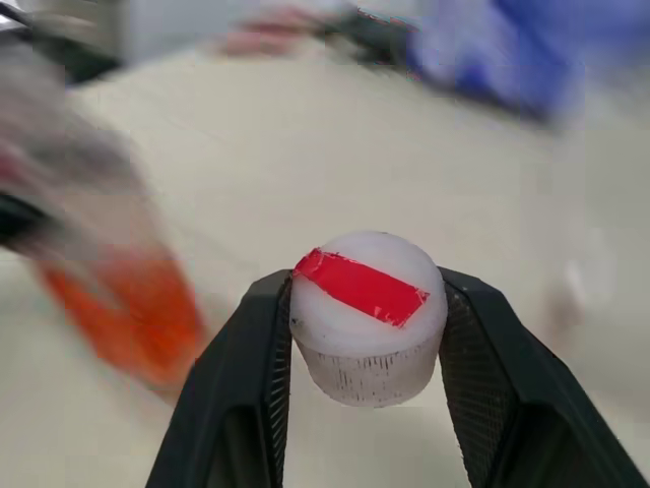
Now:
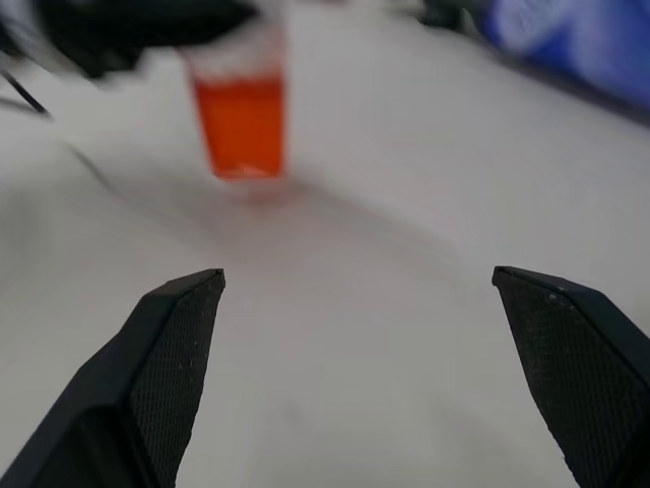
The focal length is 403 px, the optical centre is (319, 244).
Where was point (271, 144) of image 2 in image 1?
moved
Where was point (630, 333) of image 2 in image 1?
on the gripper
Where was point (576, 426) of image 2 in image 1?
on the gripper
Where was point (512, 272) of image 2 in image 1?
on the gripper
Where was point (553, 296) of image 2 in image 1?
on the gripper
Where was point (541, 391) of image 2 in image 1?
on the gripper
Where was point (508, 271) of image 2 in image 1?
on the gripper
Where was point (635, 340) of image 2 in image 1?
on the gripper
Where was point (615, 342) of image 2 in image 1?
on the gripper
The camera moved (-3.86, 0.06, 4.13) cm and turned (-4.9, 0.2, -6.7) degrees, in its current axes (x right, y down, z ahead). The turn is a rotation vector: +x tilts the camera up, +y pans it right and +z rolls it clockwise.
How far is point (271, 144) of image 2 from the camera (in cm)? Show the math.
Same point in image 1: it moved, so can't triangulate
Estimated depth ≈ 26.8 cm
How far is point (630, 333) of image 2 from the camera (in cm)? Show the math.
Same point in image 1: it moves with the camera, so can't triangulate
Estimated depth ≈ 6.6 cm
